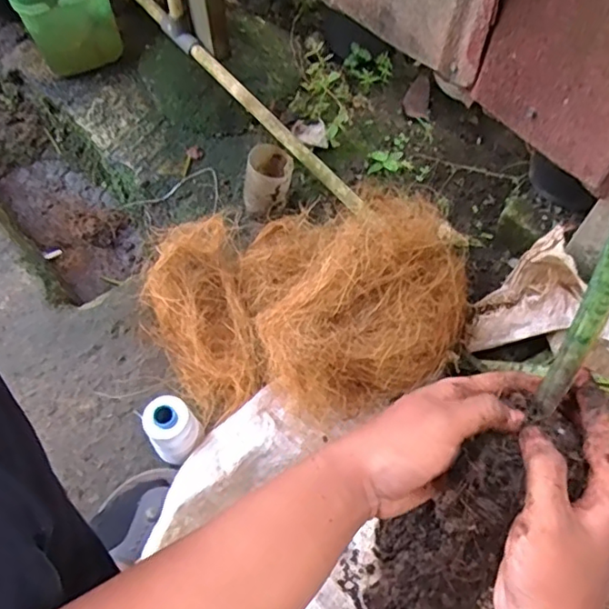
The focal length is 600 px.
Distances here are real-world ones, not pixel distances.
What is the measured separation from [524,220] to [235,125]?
0.46 metres

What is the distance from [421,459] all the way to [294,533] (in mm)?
88

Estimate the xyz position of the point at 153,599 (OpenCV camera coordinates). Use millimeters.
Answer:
(-79, 154, 311)

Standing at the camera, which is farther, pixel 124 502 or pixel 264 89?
pixel 264 89

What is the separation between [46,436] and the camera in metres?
0.73

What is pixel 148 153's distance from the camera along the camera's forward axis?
936 millimetres

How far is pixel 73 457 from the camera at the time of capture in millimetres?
716

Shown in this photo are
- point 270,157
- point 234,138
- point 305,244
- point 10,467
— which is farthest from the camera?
point 234,138

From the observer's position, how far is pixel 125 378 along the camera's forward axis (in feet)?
2.50

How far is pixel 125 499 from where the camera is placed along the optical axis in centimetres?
66.6

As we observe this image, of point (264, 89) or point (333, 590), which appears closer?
point (333, 590)

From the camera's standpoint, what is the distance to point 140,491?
669mm

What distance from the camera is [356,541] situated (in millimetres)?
667

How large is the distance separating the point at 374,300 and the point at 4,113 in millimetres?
828

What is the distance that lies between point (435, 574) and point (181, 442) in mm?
302

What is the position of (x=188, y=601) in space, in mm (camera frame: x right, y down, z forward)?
(-61, 157, 315)

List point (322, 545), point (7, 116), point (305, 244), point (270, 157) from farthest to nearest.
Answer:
point (7, 116)
point (270, 157)
point (305, 244)
point (322, 545)

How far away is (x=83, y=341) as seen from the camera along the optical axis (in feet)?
2.56

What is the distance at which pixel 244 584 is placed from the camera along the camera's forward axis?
330mm

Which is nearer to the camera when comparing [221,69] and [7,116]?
[221,69]

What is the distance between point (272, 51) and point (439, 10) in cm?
40.3

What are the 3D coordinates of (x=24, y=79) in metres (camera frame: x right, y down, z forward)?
(-0.488, -0.392, 1.037)

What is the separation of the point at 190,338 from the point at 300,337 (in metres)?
0.15
